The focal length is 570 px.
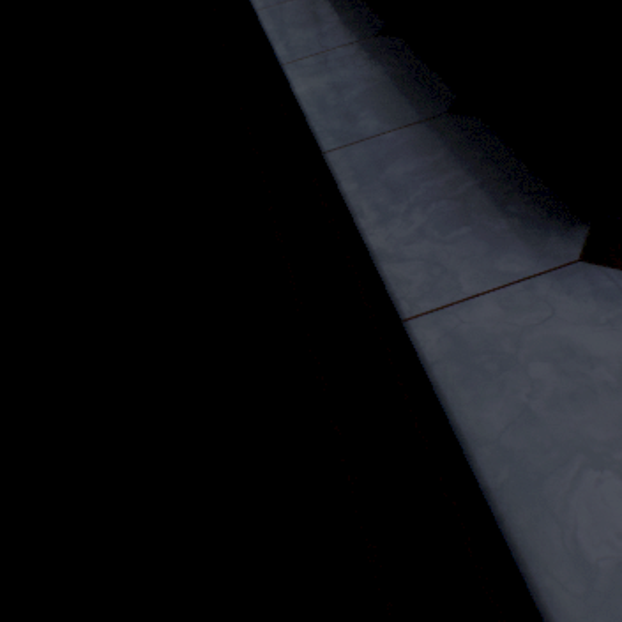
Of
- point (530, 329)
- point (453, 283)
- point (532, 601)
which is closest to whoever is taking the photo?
point (532, 601)

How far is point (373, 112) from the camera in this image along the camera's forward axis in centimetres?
188

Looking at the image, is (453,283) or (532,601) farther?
(453,283)

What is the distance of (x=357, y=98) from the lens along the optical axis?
6.43 feet

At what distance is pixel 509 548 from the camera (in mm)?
960

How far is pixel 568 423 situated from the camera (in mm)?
1057

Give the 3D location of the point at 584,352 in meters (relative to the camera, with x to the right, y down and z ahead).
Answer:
(0.54, 0.07, 1.13)

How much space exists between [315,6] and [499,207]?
181cm

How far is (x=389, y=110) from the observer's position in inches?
73.3

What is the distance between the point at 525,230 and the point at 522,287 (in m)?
0.19

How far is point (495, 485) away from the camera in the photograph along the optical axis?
40.3 inches

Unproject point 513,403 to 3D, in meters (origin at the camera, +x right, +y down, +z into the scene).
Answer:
(0.38, 0.16, 1.10)

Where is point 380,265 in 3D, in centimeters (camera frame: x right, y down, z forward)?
(18, -12, 141)

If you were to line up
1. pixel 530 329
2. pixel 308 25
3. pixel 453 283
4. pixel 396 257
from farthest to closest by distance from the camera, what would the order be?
pixel 308 25 → pixel 396 257 → pixel 453 283 → pixel 530 329

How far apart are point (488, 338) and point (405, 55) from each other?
1.39 m

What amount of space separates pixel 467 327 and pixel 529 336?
13 cm

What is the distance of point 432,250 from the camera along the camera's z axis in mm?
1401

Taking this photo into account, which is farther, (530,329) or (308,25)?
(308,25)

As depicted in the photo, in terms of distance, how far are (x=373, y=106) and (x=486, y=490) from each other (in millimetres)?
1348

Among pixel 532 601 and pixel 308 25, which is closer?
pixel 532 601

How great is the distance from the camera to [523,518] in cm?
98

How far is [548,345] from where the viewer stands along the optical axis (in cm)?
116

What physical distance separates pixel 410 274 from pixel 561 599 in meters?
0.70
